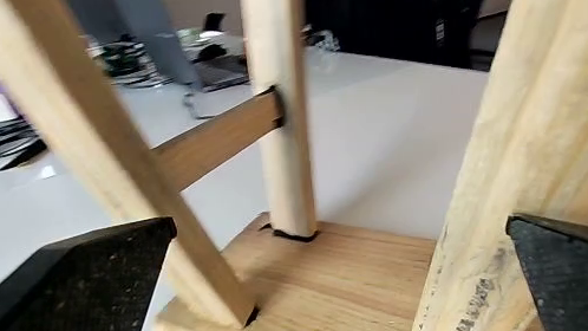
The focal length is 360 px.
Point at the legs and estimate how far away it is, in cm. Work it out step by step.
Pixel: (273, 72)
Edge pixels: (252, 81), (304, 78)
Size in pixels = √((304 - 252)² + (81 - 78)²) = 52 px
Actual size ≈ 3.2 cm
Depth = focal length · actual size / size in pixels = 360 · 3.2 / 52 = 22.2 cm
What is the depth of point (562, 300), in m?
0.07
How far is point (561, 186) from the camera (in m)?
0.09
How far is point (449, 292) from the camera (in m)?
0.13
